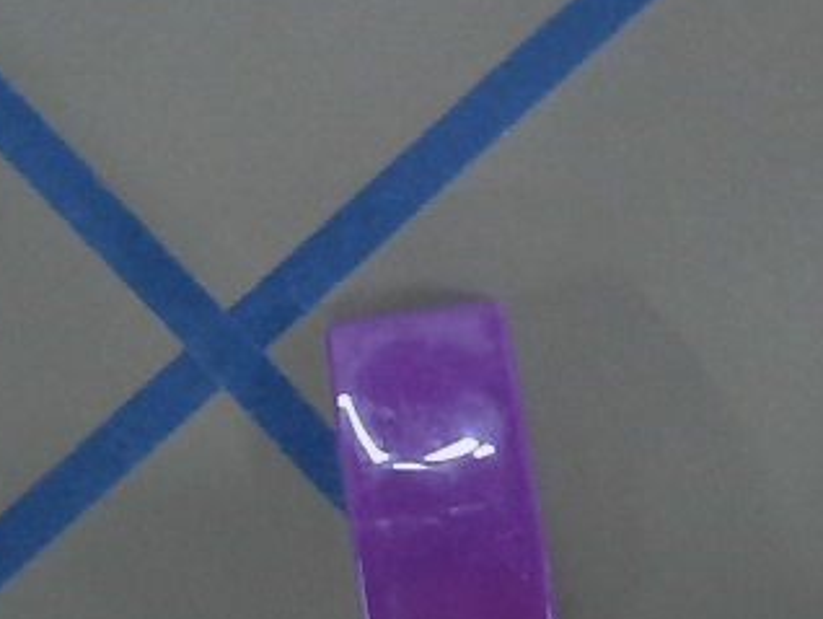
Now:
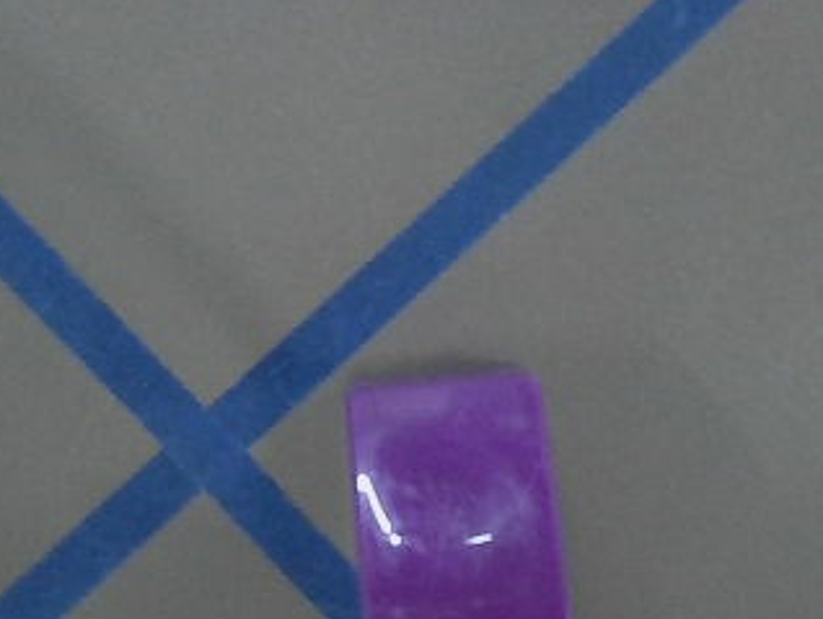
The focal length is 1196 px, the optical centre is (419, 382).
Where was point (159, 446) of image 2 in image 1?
[181, 346]
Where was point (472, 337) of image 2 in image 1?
[474, 247]
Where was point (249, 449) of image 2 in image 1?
[265, 350]
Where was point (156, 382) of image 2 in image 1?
[179, 286]
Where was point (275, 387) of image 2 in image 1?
[290, 292]
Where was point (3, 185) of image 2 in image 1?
[37, 100]
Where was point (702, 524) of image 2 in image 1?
[688, 424]
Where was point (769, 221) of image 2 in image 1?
[754, 139]
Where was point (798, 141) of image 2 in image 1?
[782, 63]
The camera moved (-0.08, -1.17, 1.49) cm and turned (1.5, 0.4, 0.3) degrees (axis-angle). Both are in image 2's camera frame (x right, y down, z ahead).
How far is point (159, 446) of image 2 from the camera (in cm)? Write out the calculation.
In image 1: (181, 346)
Lens distortion: small
With the camera's turn undone = (181, 346) rotated by (-1.5, -0.4, -0.3) degrees = (172, 379)
Parallax in y = 379 - 446 = -67 px
Pixels from centre = 379 - 382 = -3 px
Depth = (focal length * move down - pixels from centre * move ahead) / parallax = (1196 * (-1.17) - (-3) * 1.49) / (-67) = (-1399.32 - (-4.47)) / (-67) = -1394.85 / (-67) = 20.8 cm
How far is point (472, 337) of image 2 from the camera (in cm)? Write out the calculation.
In image 1: (474, 247)
Lens distortion: small
With the camera's turn undone = (474, 247) rotated by (-1.5, -0.4, -0.3) degrees = (465, 278)
Parallax in y = 278 - 337 = -59 px
Pixels from centre = 278 - 382 = -104 px
Depth = (focal length * move down - pixels from centre * move ahead) / parallax = (1196 * (-1.17) - (-104) * 1.49) / (-59) = (-1399.32 - (-154.96)) / (-59) = -1244.36 / (-59) = 21.1 cm
